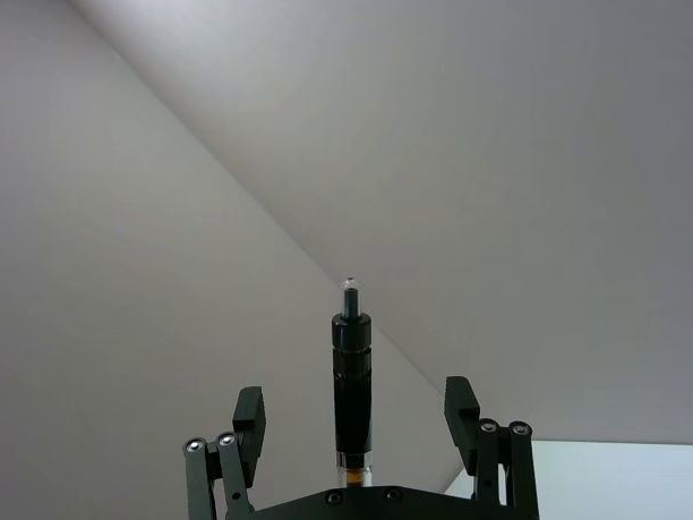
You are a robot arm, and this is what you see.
The distance from the camera to the surface at (x=657, y=118) is 12.2 inches.
Relative to the camera, the surface at (x=37, y=358) sits at a depth of 23.0 inches.
The surface at (x=584, y=349) appears at a camera distance of 19.1 inches.
The surface at (x=161, y=517) is at a depth of 22.7 inches.
The range from the camera to the surface at (x=495, y=185) is 17.0 inches.
The distance from the camera to the surface at (x=618, y=469) is 19.3 inches.
The z-distance from the camera to the surface at (x=299, y=150) is 23.5 inches.
